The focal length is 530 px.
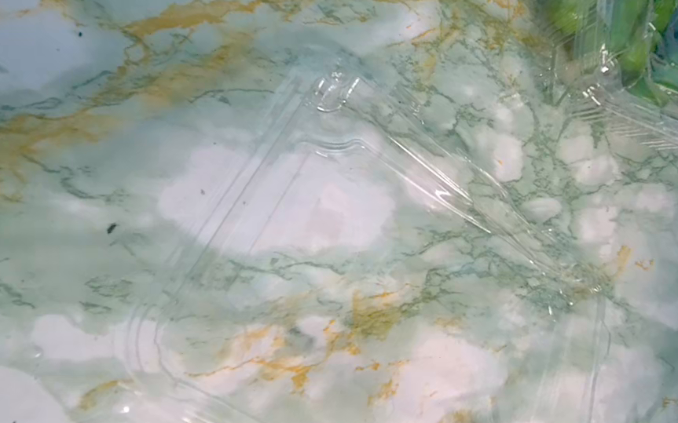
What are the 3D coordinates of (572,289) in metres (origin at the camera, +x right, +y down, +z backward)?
(0.115, 0.036, -0.242)

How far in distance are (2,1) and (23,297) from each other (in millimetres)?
87

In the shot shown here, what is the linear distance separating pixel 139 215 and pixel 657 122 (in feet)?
0.840

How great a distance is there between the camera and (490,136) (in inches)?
9.24

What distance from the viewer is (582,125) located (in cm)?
25.1

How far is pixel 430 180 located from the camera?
0.225 metres

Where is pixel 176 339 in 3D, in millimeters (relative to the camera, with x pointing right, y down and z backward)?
(-53, 41, -194)

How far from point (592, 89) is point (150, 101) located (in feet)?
0.667

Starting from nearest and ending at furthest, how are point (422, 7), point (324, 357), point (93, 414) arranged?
1. point (93, 414)
2. point (324, 357)
3. point (422, 7)

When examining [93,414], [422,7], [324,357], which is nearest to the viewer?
[93,414]

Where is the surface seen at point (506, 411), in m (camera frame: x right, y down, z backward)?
(0.077, 0.084, -0.228)

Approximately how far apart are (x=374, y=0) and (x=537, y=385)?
0.582 ft

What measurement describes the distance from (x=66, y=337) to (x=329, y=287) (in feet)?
0.282

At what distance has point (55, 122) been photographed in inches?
7.47

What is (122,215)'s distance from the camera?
0.193m

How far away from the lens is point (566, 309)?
0.241 meters

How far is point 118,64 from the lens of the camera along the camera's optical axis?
0.642 ft

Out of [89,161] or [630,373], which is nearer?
[89,161]

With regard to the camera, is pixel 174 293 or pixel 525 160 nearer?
pixel 174 293

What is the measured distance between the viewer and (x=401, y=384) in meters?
0.216

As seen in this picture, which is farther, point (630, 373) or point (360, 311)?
point (630, 373)

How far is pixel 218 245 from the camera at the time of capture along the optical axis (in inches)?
7.88

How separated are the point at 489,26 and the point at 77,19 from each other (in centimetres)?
16.3
